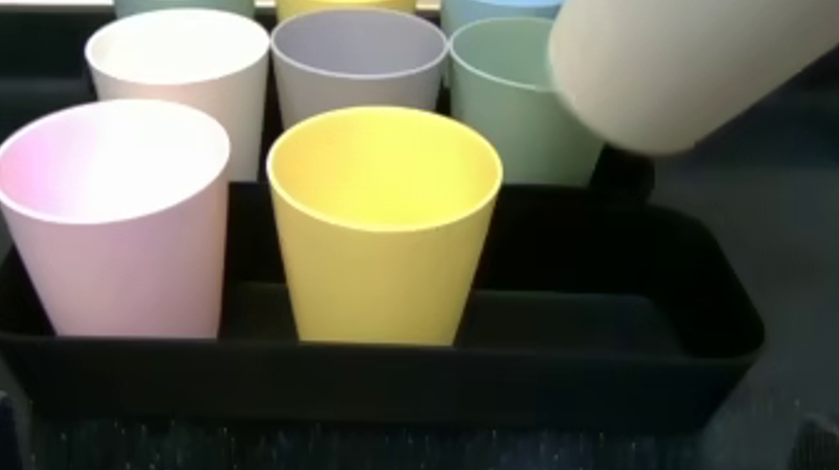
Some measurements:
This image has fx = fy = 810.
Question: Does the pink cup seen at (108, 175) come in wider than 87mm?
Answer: no

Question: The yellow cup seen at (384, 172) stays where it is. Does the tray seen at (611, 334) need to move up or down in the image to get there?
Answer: up

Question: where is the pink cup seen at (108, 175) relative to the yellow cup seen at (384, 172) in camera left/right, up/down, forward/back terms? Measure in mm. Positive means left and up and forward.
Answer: [99, -1, -1]

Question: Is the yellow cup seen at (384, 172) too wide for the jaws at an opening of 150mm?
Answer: no

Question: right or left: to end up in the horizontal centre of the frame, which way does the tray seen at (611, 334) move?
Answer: left

